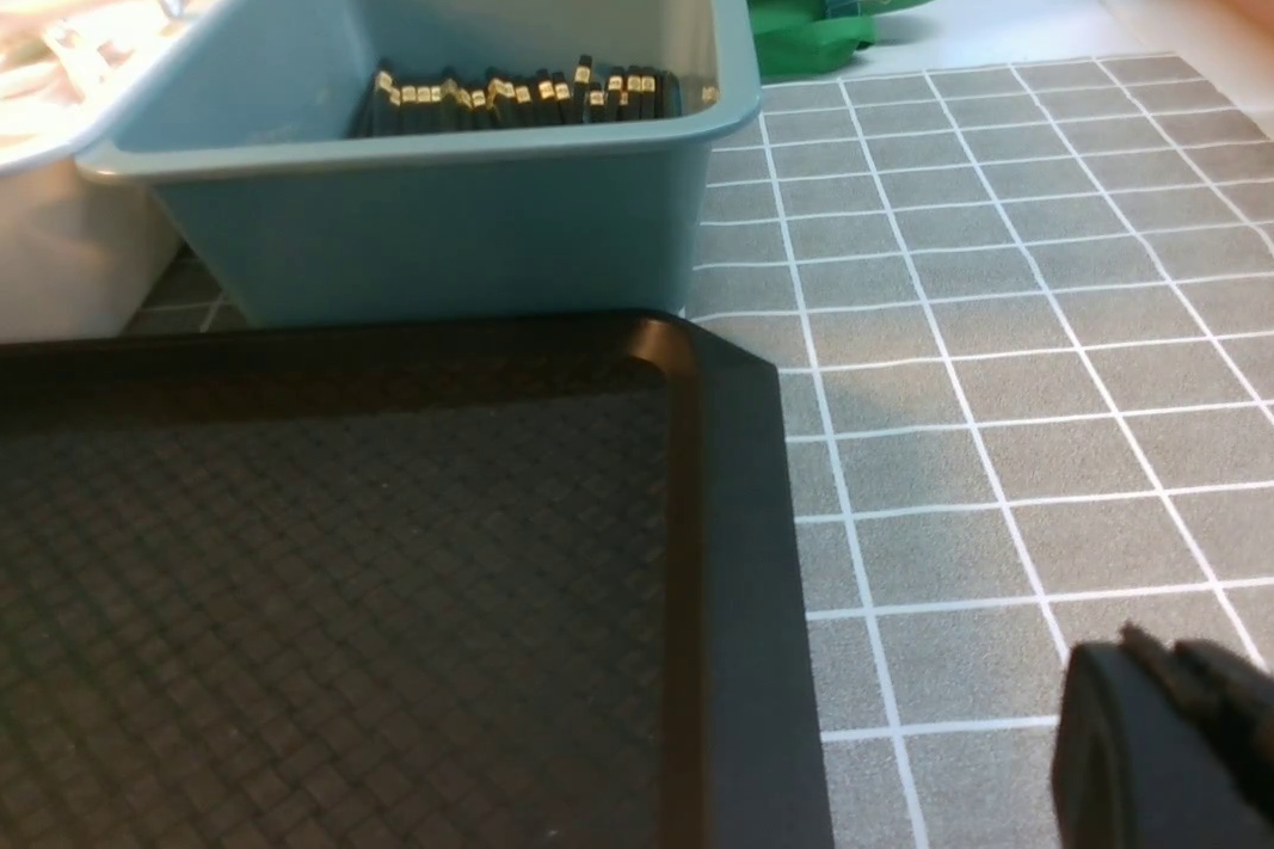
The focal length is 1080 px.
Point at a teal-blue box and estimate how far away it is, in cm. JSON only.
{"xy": [438, 229], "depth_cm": 38.0}
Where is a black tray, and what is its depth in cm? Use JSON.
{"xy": [737, 563], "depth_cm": 28.3}
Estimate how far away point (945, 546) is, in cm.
33.4
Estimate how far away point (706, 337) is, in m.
0.382
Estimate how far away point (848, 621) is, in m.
0.312
